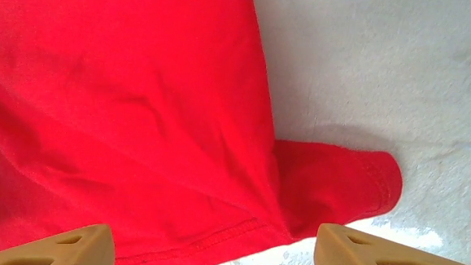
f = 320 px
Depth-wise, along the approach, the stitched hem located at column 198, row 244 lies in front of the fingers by 8.8 centimeters.
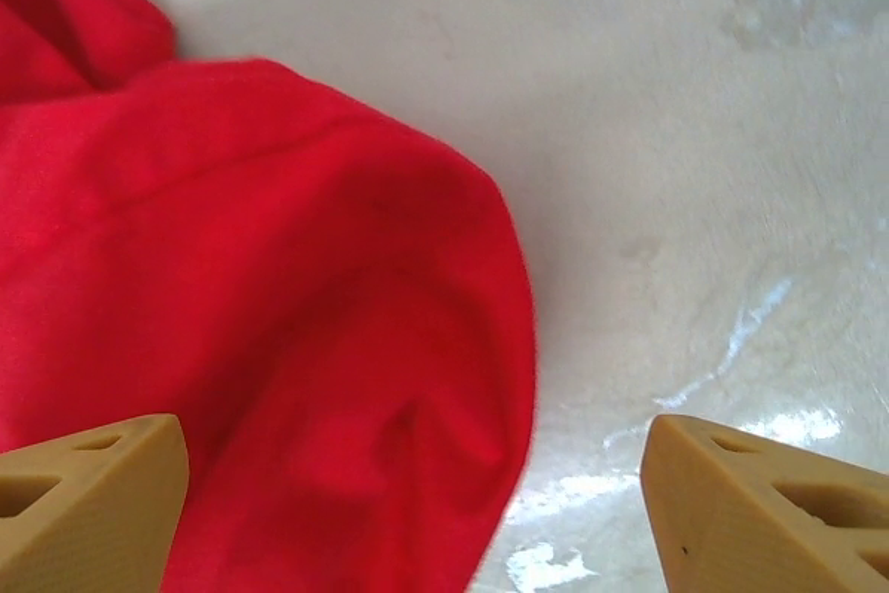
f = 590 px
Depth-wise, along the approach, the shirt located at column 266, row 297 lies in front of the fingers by 3.1 centimeters.
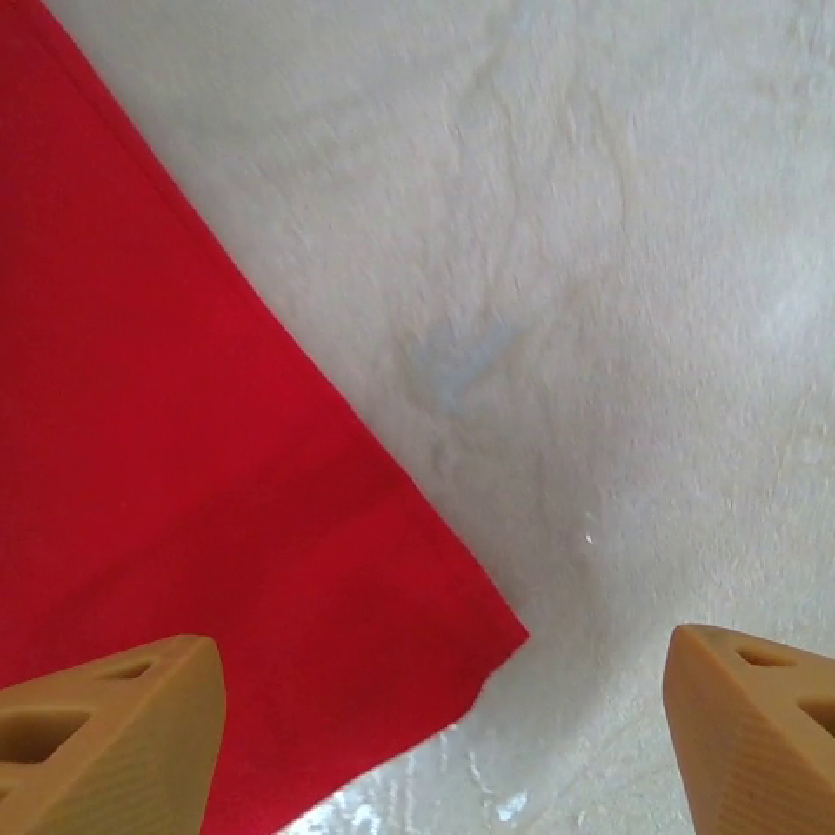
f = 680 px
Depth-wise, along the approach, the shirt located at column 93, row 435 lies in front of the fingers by 2.6 centimeters.
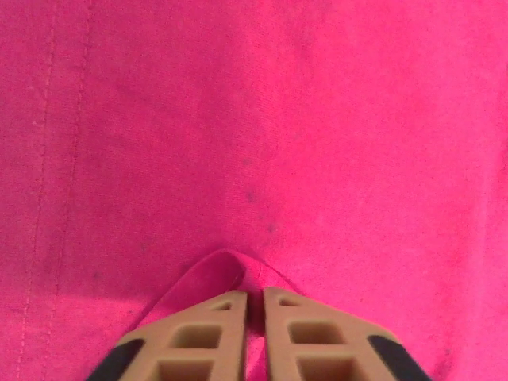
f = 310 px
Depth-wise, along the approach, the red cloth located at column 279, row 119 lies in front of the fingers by 1.9 centimeters.
